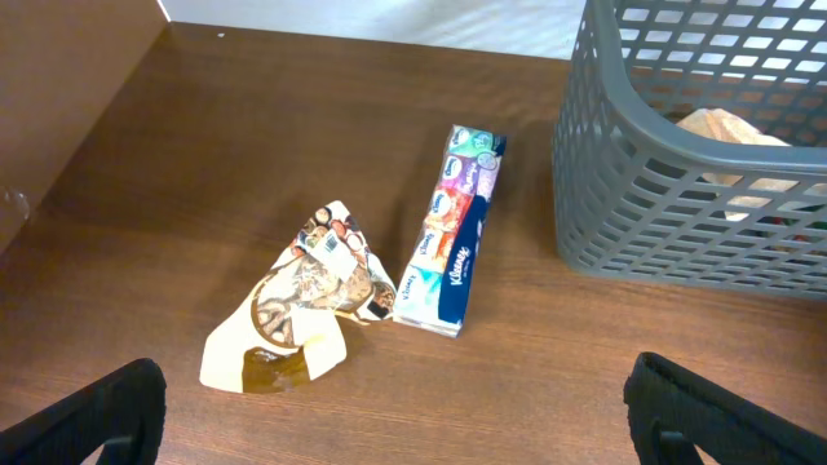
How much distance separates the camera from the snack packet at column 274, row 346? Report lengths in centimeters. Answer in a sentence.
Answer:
From the viewpoint of this photo, the snack packet at column 274, row 346 is 42.3 centimeters away.
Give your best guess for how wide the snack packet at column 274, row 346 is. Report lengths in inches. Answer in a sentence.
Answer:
The snack packet at column 274, row 346 is roughly 4.7 inches across.
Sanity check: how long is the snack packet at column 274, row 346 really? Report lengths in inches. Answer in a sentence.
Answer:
Measured along its longest side, the snack packet at column 274, row 346 is about 7.5 inches.
